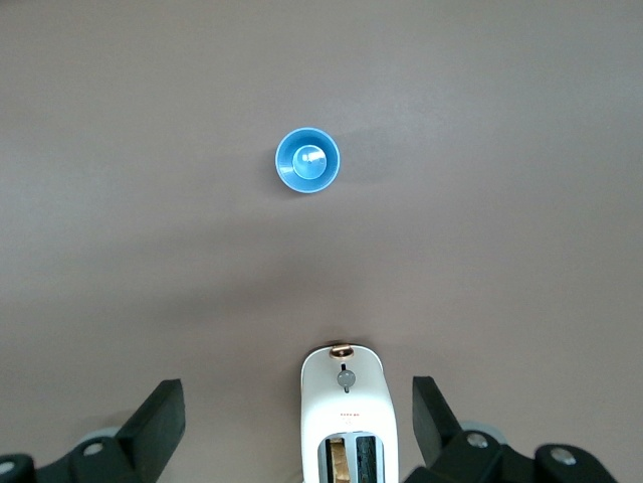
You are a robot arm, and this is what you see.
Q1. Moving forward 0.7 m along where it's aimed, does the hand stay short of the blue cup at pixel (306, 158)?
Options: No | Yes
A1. No

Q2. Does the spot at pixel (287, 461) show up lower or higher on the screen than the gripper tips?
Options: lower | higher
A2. lower

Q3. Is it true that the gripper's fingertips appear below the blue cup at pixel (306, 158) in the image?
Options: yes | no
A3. yes

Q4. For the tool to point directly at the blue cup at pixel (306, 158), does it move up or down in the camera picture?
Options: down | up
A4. up

